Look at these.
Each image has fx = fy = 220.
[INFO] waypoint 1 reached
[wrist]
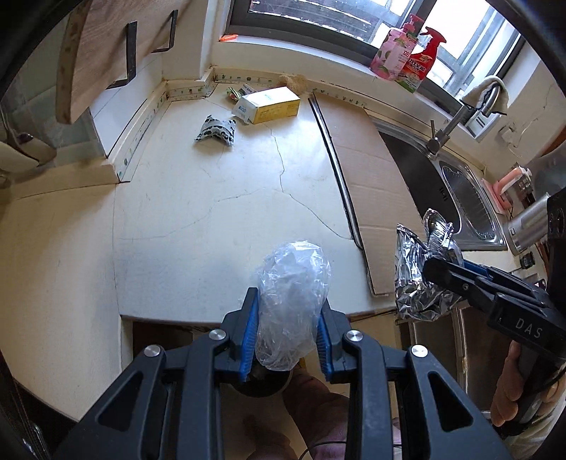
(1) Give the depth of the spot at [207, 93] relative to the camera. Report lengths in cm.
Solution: Roughly 37.9 cm.
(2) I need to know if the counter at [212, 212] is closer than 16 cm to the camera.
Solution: No.
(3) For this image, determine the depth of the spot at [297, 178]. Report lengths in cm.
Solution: Roughly 31.9 cm.
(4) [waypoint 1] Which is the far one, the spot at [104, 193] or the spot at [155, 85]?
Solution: The spot at [155, 85].
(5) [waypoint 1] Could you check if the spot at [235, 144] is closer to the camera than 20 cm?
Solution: No.
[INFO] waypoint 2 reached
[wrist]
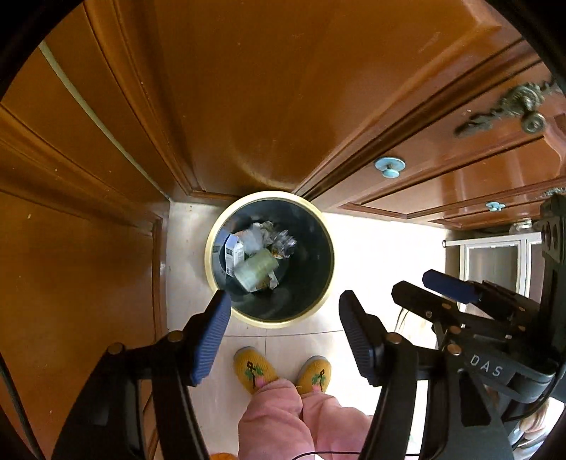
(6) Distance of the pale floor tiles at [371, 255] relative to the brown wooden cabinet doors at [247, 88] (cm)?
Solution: Roughly 65.0 cm.
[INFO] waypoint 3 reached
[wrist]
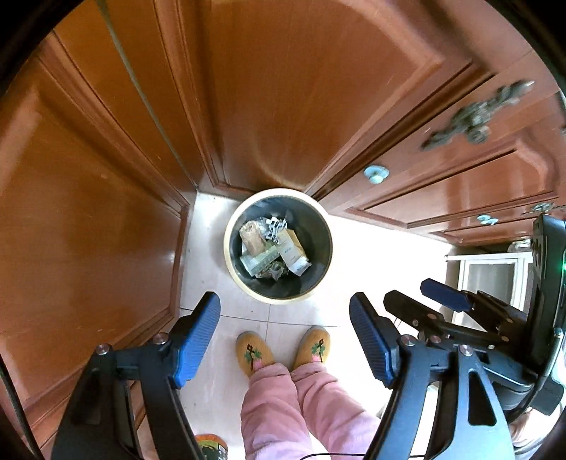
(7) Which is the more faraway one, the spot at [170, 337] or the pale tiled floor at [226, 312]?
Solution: The pale tiled floor at [226, 312].
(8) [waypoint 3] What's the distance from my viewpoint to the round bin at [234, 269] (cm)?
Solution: Roughly 44.6 cm.
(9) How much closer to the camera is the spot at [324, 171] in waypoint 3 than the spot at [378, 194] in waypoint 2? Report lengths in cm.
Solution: 6.9 cm.
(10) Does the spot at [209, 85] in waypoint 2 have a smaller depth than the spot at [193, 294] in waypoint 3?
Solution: Yes.
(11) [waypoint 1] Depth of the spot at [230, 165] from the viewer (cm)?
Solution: Roughly 30.0 cm.
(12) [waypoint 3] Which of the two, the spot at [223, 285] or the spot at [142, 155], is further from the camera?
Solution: The spot at [223, 285].
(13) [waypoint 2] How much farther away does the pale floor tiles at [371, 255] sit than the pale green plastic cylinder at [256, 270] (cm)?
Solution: Roughly 15.9 cm.
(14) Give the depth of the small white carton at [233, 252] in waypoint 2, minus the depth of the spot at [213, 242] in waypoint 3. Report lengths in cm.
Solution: -11.3 cm.
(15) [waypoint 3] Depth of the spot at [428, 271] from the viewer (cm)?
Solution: Roughly 80.4 cm.
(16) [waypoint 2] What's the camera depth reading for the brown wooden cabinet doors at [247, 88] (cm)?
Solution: Roughly 13.3 cm.
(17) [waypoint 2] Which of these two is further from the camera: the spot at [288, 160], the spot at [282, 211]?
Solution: The spot at [282, 211].
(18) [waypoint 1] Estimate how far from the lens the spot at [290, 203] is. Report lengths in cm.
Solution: Roughly 29.3 cm.
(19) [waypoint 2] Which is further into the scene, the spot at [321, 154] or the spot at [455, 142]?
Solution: The spot at [321, 154].
